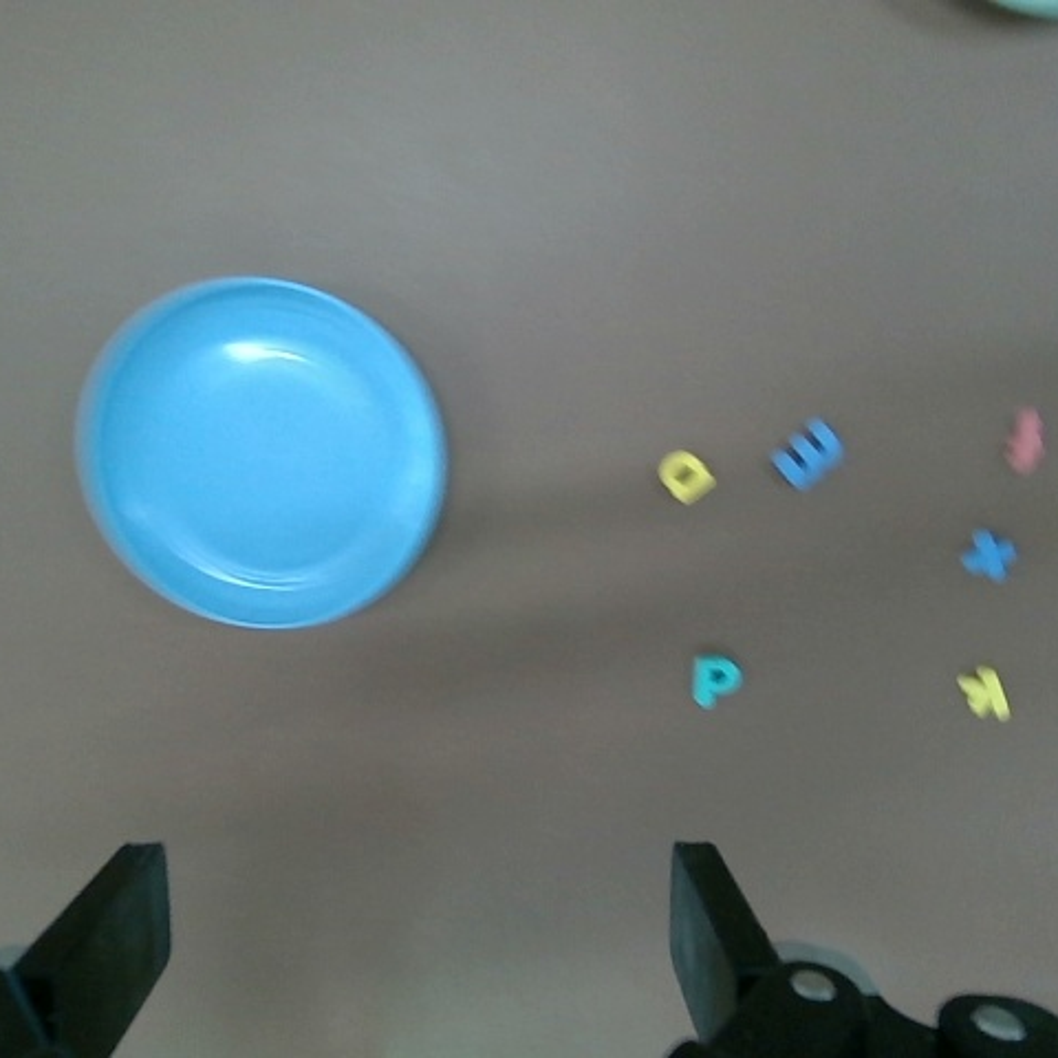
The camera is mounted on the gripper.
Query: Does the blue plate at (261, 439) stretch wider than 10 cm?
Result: yes
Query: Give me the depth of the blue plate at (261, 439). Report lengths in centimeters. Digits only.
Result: 49.3
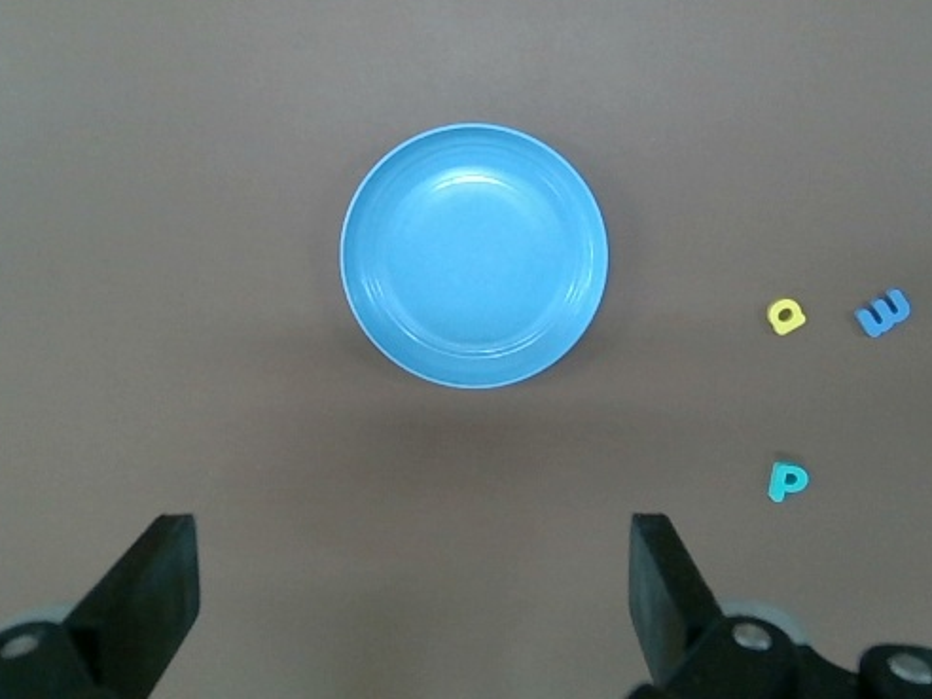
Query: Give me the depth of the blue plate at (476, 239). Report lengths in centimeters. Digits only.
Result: 56.0
